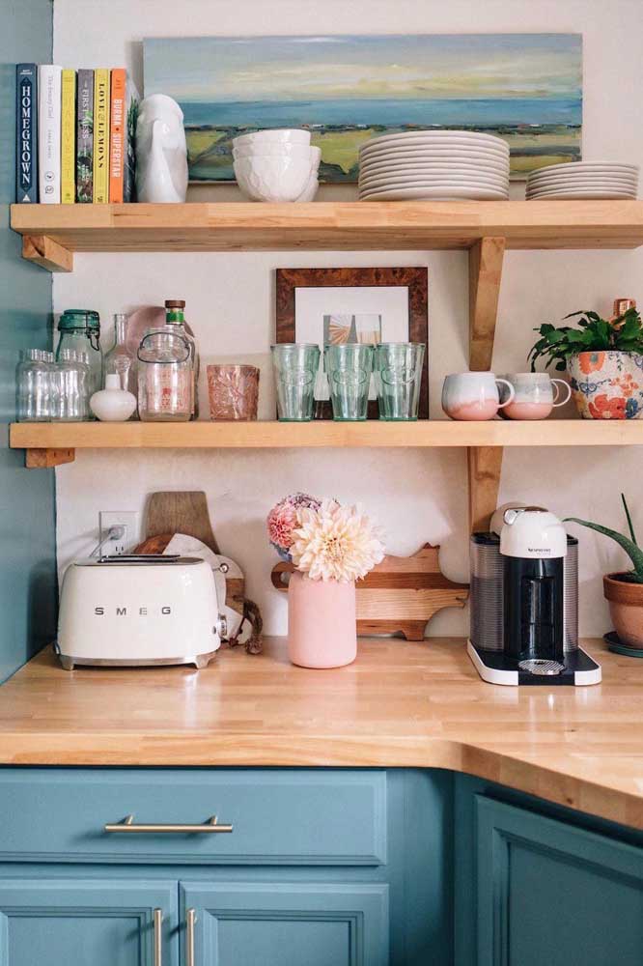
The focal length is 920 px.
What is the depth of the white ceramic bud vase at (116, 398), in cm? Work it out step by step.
Edges: (112, 373), (112, 422)
Physical size ≈ 9.8 cm
Size in the image = 422 − 373 = 49 px
Distance = focal length × physical size ÷ size in the image = 920 × 9.8 ÷ 49 = 184.0 cm
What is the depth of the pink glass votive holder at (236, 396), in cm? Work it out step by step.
Edges: (232, 363), (232, 421)
Physical size ≈ 11.9 cm
Size in the image = 421 − 363 = 58 px
Distance = focal length × physical size ÷ size in the image = 920 × 11.9 ÷ 58 = 188.8 cm
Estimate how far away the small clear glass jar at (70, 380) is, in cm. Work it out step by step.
Edges: (67, 349), (70, 422)
Physical size ≈ 14.9 cm
Size in the image = √((70 − 67)² + (422 − 349)²) = 73 px
Distance = focal length × physical size ÷ size in the image = 920 × 14.9 ÷ 73 = 187.8 cm
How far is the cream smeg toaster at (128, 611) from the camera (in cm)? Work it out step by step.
Edges: (57, 613), (219, 613)
Physical size ≈ 31.2 cm
Size in the image = 219 − 57 = 162 px
Distance = focal length × physical size ÷ size in the image = 920 × 31.2 ÷ 162 = 177.2 cm
